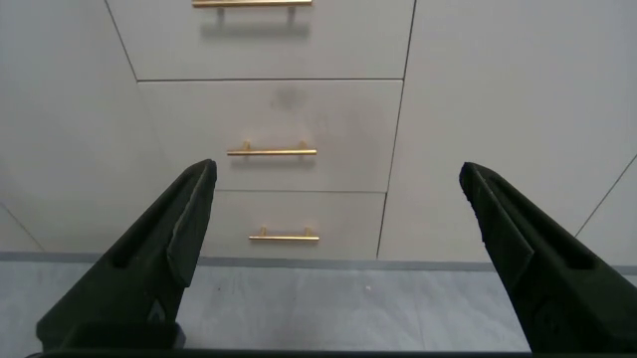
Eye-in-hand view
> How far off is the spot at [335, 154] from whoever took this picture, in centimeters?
62.9
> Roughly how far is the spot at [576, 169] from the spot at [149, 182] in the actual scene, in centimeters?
87.4
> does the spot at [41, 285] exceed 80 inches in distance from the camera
Nope.
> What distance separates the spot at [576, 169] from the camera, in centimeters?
64.2
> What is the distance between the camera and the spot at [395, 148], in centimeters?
61.6
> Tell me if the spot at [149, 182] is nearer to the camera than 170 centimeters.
Yep.
